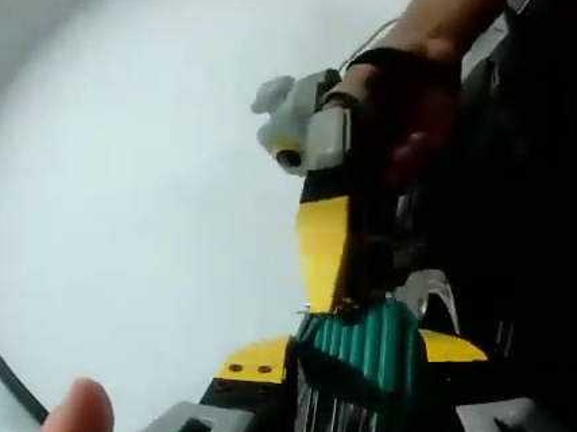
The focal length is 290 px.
Prompt: Using depth, how far is the spot at pixel (x=163, y=355) from the spot at pixel (x=314, y=2), in inches? No need to be exact. Say it as you would aloud.
Response: fifty-eight inches

Prompt: The spot at pixel (x=178, y=345) to the spot at pixel (x=192, y=197), how far, in inches? No need to be exact. Say it as you would aloud.
Response: fifteen inches

Prompt: what is distance of the spot at pixel (x=192, y=197) to the camera
[inches] No need to be exact. Say it as you would aloud.
Response: twenty-nine inches

Prompt: What is the distance between the camera and the spot at pixel (x=320, y=54), in inches? No need to be exact. Say it as you would aloud.
Response: thirty-seven inches

Prompt: How far is the spot at pixel (x=314, y=2) from me, looking through this camera, in inches? No need to be exact. Say it as you would aloud.
Response: forty-two inches

Prompt: What depth would a depth sensor at the camera report for the spot at pixel (x=163, y=355), in inches? No need to be exact. Say it as you would aloud.
Response: twenty-four inches

Prompt: I need the actual distance from the spot at pixel (x=112, y=230) to the spot at pixel (x=229, y=322), not the on-screen one. [inches] No need to be exact. Say it as you would aloud.
Response: sixteen inches

Prompt: What is the distance between the camera and the spot at pixel (x=229, y=322), in inches? No need to be exact. Say it as you would aloud.
Response: twenty-six inches

